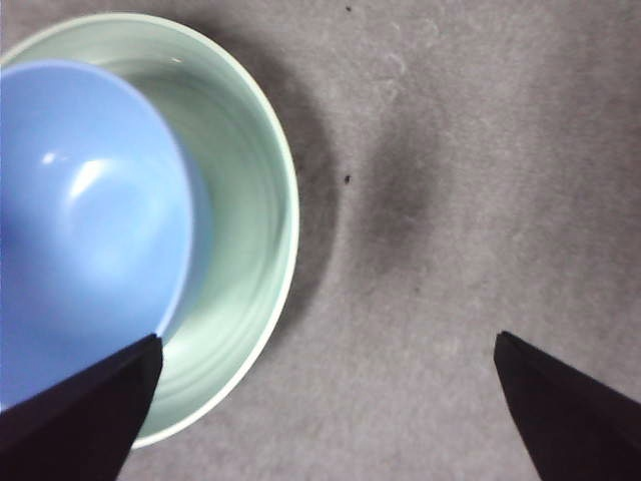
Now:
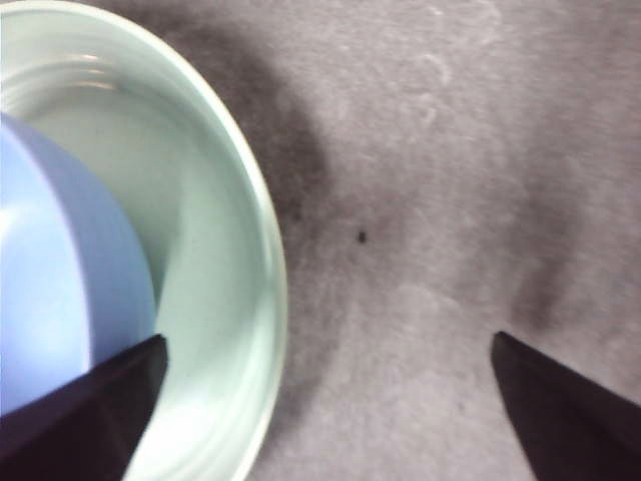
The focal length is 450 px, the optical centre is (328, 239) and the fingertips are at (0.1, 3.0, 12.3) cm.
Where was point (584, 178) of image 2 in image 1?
[493, 132]
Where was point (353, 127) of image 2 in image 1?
[340, 103]
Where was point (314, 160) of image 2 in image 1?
[313, 127]
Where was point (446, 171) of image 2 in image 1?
[404, 131]
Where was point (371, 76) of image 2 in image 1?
[352, 69]
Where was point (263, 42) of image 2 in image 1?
[276, 46]
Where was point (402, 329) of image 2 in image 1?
[376, 240]
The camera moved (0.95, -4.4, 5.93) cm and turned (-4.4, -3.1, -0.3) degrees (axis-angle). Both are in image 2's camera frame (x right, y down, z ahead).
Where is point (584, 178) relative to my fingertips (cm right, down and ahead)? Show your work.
Same point in image 1: (493, 132)
Lens distortion: small
Corrected for the turn = (493, 132) rotated by (4.4, 3.1, 0.3) degrees = (526, 93)
Parallax in y = 93 - 178 = -85 px
Pixels from centre = 93 - 239 = -146 px
Depth = (focal length × move down - pixels from centre × move ahead) / parallax = (450 × (-4.4) - (-146) × 5.93) / (-85) = (-1980 - (-865.78)) / (-85) = -1114.22 / (-85) = 13.1 cm
Right of the camera = (x - centre x) × depth / focal length = (584 - 328) × 13.1 / 450 = 7.5 cm
Down from the camera = (y - centre y) × depth / focal length = (178 - 239) × 13.1 / 450 = -1.8 cm
From the fingertips = (right, down, depth) - fingertips = (7.5, -1.8, 13.1) - (0.1, 3.0, 12.3) = (7.4, -4.8, 0.8) cm
Between the fingers? no
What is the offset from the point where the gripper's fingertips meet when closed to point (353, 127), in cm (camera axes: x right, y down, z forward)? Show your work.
Same point in image 1: (340, 103)
Lens distortion: small
Corrected for the turn = (340, 103) rotated by (4.4, 3.1, 0.3) degrees = (366, 64)
Parallax in y = 64 - 127 = -63 px
Pixels from centre = 64 - 239 = -175 px
Depth = (focal length × move down - pixels from centre × move ahead) / parallax = (450 × (-4.4) - (-175) × 5.93) / (-63) = (-1980 - (-1037.75)) / (-63) = -942.25 / (-63) = 15.0 cm
Right of the camera = (x - centre x) × depth / focal length = (353 - 328) × 15.0 / 450 = 0.8 cm
Down from the camera = (y - centre y) × depth / focal length = (127 - 239) × 15.0 / 450 = -3.7 cm
From the fingertips = (right, down, depth) - fingertips = (0.8, -3.7, 15.0) - (0.1, 3.0, 12.3) = (0.7, -6.7, 2.7) cm
Between the fingers? no
